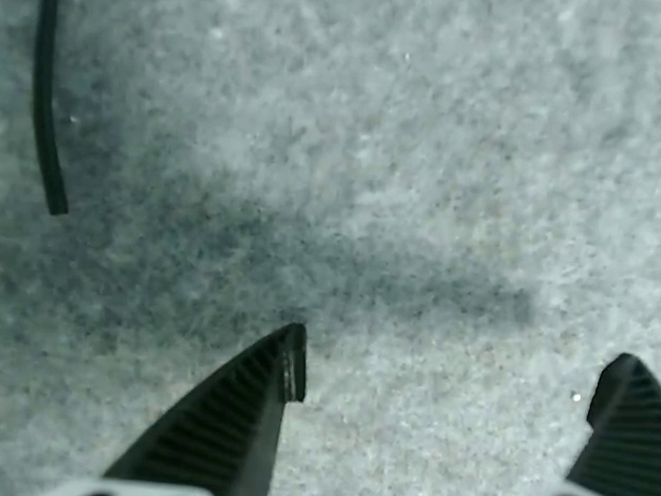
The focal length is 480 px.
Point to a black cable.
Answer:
(46,110)

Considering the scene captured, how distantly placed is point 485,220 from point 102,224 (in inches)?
3.95

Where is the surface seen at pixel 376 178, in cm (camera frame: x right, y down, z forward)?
(1.2, -1.8, 12.6)

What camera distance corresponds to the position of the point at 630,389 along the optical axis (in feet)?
0.318

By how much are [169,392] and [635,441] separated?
0.111 metres

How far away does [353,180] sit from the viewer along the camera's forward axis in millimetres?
126

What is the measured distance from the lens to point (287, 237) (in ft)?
0.421

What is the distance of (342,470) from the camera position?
13.8 centimetres

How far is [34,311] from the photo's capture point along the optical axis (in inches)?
5.22

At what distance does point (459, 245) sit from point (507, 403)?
0.155ft

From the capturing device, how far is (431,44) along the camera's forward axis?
0.396 feet

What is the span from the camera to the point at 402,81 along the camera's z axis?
0.122 metres

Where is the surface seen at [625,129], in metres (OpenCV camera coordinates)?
(0.076, -0.030, 0.123)

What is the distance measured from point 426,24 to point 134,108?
0.249ft

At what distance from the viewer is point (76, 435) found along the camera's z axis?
5.42 inches
